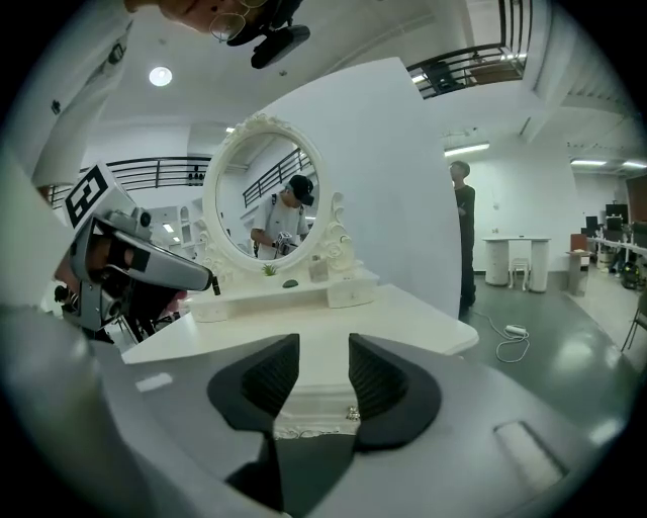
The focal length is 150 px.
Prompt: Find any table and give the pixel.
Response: (404, 317)

